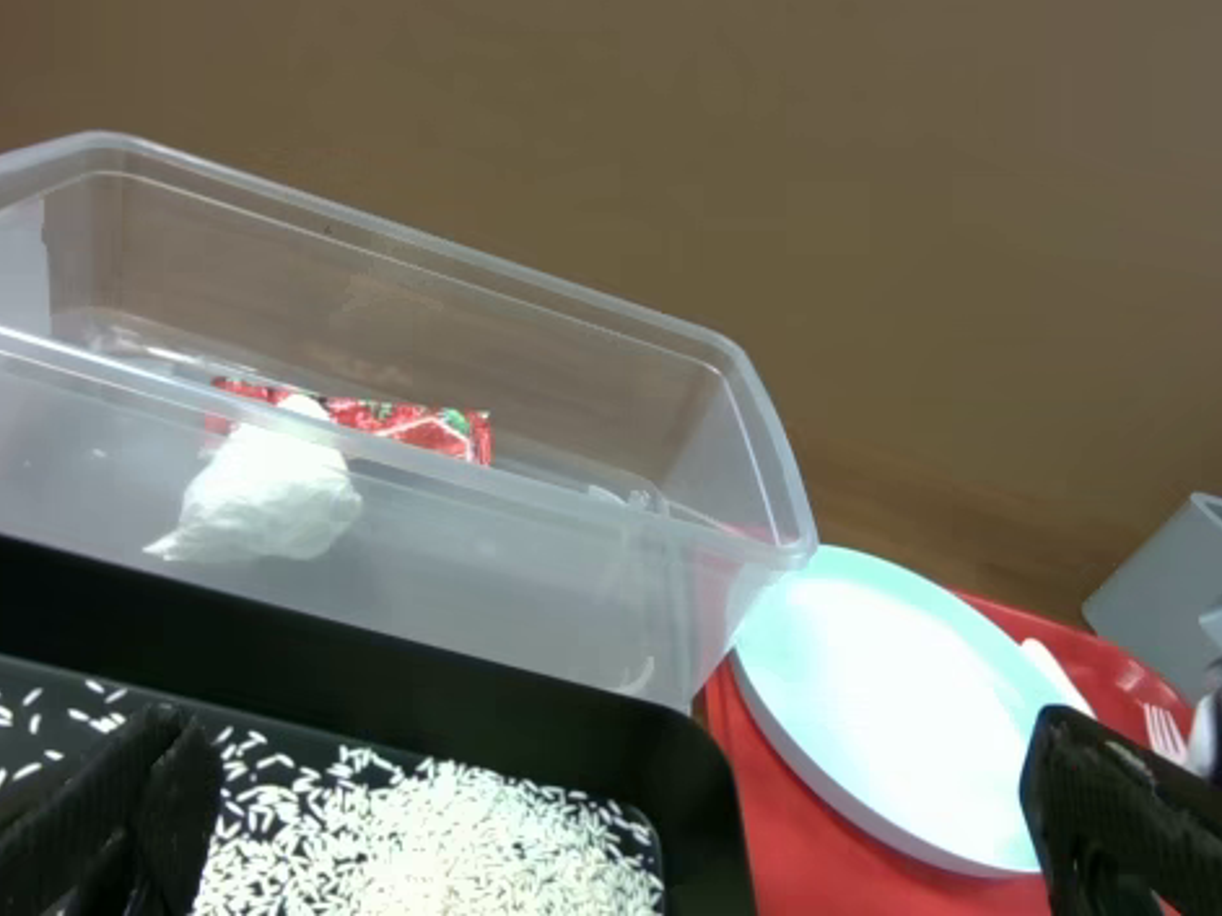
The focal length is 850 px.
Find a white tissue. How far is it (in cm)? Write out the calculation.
Pixel: (271, 502)
Edge pixels: (185, 494), (356, 494)
Apparent size = 356 - 185 = 171 px
Physical size ≈ 5.3 cm
Distance from the camera = focal length × physical size / apparent size = 850 × 5.3 / 171 = 26.3 cm
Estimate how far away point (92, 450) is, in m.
0.25
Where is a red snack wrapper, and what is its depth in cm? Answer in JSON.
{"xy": [450, 432], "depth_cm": 41.8}
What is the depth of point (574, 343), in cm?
41.7
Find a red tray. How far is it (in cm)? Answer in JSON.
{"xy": [823, 873], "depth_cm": 30.0}
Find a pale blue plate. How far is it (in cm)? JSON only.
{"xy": [893, 694], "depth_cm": 39.5}
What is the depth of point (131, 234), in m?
0.38
